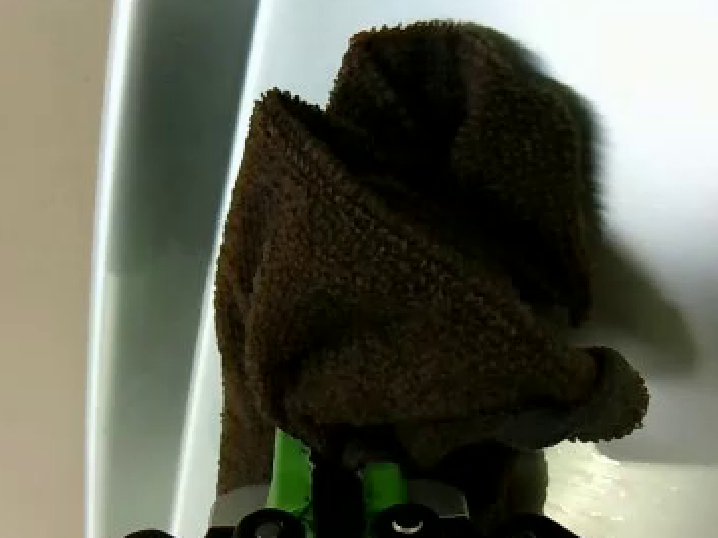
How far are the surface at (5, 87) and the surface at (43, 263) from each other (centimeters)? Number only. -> 5.6
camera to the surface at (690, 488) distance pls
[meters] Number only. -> 0.131
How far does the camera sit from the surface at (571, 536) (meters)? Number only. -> 0.097
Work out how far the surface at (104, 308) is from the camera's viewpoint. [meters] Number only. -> 0.163
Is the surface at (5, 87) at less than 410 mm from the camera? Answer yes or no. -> Yes.
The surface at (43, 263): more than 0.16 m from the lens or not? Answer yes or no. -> Yes.
